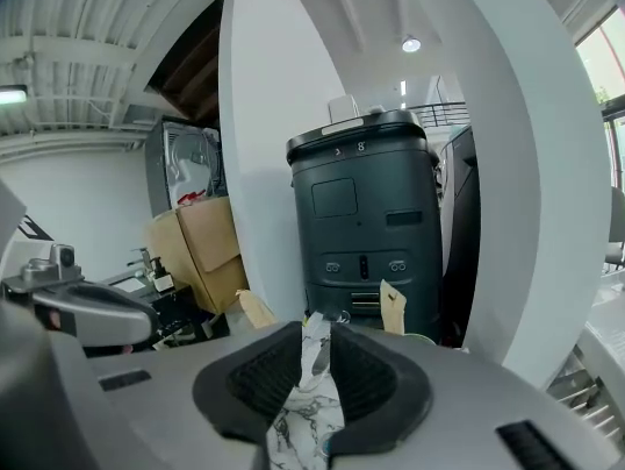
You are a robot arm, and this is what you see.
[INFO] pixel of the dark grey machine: x=366, y=227
